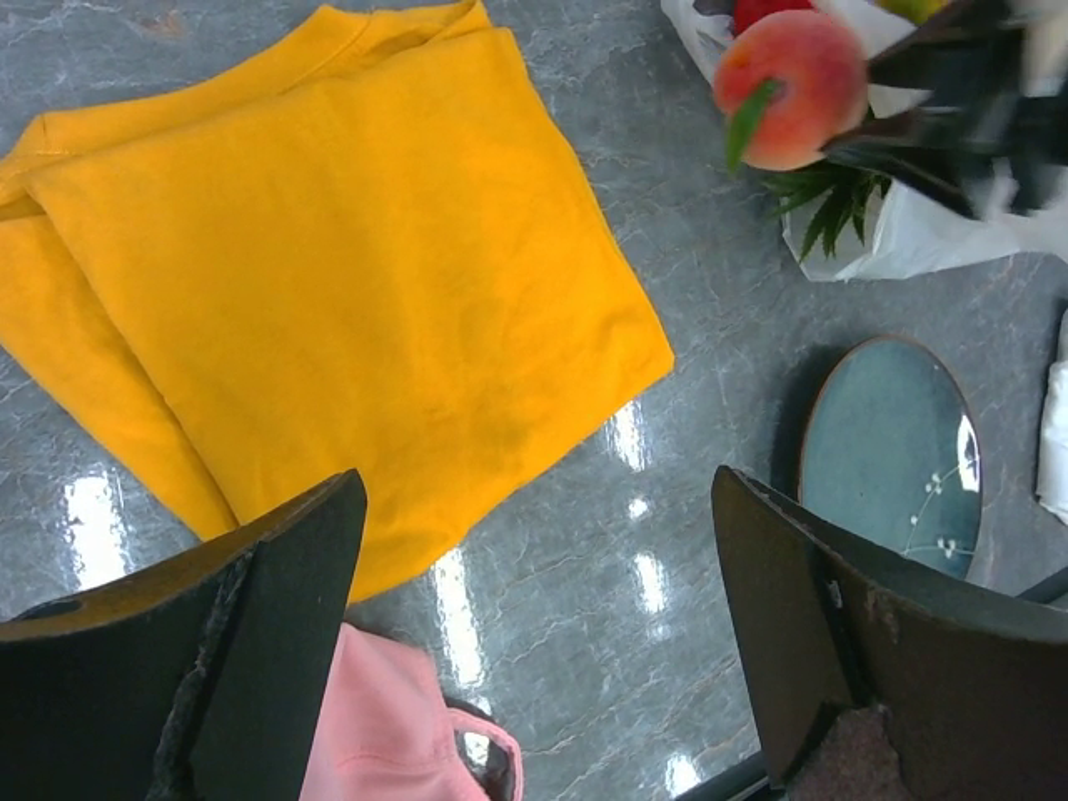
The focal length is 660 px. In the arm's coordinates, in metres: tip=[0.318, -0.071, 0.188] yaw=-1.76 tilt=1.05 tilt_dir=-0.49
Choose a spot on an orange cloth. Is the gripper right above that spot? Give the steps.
Orange cloth: pixel (336, 286)
Where the gripper would land: (375, 477)
Error right in the picture ≈ -0.019 m
Error up in the picture ≈ 0.085 m
Picture right, in the arm's axes = (cos(yaw), sin(yaw)) = (cos(-1.76), sin(-1.76)) = (-0.188, -0.982)
Picture up, in the arm's axes = (-sin(yaw), cos(yaw)) = (0.982, -0.188)
Move = error right × picture right + error up × picture up = -0.019 × (-0.188, -0.982) + 0.085 × (0.982, -0.188) = (0.087, 0.003) m
New position = tip + move = (0.318, -0.071) + (0.087, 0.003) = (0.405, -0.068) m
Distance to move = √(0.087² + 0.003²) = 0.087 m
Lined up (within 0.02 m)? 0.087 ≥ 0.02, so no
